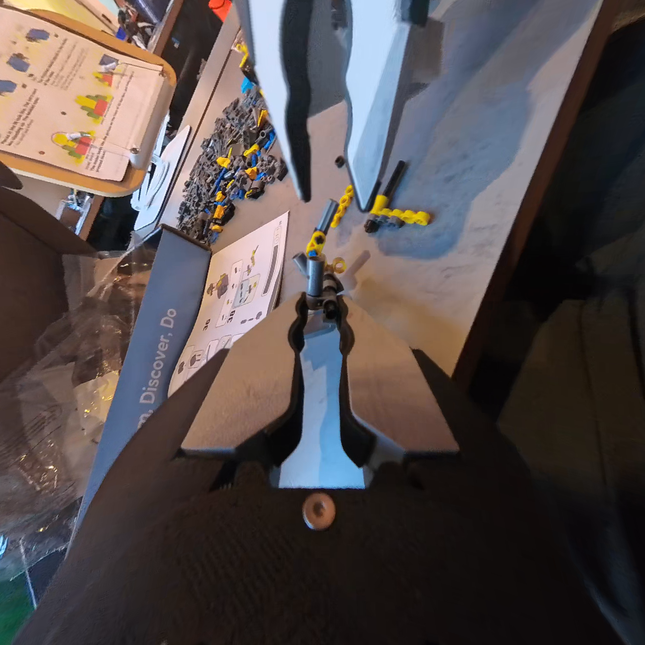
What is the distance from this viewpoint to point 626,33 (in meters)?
0.203

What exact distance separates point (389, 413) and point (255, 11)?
173 millimetres

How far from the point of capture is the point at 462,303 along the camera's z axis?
12.5 cm

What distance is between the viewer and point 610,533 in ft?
0.459

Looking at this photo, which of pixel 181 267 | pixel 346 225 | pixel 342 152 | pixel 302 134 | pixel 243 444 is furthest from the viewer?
pixel 181 267

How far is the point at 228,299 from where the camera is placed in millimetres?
259

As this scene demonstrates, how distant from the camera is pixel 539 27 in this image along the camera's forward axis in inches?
5.42

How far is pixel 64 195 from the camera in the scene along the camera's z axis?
1.473 meters

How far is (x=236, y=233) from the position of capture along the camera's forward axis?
0.966ft

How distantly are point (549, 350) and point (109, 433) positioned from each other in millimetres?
347

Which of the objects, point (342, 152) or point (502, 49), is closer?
point (502, 49)

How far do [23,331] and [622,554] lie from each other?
1.647ft

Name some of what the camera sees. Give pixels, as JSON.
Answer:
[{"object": "beam", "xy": [343, 206]}]

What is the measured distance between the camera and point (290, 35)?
119mm

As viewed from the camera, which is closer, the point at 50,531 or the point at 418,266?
the point at 418,266

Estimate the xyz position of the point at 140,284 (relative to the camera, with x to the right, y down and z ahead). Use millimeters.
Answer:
(-180, -38, 268)

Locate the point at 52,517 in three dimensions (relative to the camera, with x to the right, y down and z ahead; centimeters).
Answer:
(-20.9, 15.1, 20.9)

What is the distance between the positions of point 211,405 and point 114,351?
0.252 meters
